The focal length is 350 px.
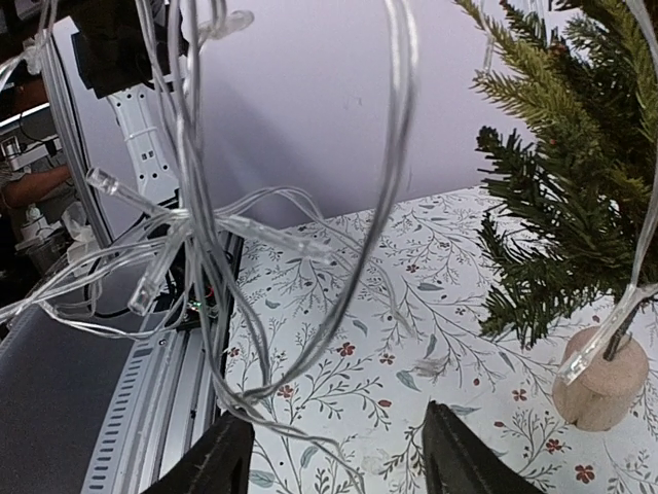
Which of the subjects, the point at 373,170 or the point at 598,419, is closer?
the point at 598,419

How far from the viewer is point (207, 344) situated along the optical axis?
37.7cm

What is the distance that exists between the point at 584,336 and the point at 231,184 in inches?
24.85

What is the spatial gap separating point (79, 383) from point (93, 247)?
40.8 cm

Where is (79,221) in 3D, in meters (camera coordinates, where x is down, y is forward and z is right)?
(-0.053, 0.651, -0.567)

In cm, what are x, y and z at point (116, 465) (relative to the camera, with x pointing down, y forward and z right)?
(20.8, 24.3, -20.3)

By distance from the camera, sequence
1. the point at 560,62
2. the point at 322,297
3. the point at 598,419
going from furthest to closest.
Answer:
the point at 322,297 → the point at 598,419 → the point at 560,62

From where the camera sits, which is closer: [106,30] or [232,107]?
[106,30]

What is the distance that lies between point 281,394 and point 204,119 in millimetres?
521

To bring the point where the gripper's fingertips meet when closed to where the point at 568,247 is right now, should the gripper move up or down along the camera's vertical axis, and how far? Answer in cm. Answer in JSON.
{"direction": "up", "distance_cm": 5.1}

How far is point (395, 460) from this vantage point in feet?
0.758

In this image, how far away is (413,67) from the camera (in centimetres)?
61.5

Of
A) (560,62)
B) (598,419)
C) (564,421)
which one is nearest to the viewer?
(560,62)

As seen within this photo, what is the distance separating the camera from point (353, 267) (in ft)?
1.609

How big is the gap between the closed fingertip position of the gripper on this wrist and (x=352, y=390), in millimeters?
225

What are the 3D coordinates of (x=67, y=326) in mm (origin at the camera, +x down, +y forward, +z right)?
(140, 475, -454)

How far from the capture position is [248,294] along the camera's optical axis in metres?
0.480

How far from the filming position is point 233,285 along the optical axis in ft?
1.559

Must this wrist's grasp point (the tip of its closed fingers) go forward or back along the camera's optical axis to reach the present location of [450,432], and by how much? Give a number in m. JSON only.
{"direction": "back", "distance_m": 0.020}

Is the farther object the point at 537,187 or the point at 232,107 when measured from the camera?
the point at 232,107

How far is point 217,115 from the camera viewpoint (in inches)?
24.03

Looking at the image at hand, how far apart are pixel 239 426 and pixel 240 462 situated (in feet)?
0.043

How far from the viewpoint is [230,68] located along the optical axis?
0.576m

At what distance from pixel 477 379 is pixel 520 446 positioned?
79 millimetres

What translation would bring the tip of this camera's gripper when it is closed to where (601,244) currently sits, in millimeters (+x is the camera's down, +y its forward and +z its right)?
(-53, 32, 121)

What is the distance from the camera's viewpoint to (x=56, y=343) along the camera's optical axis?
0.435 m

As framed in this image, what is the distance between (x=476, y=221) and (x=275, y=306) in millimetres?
349
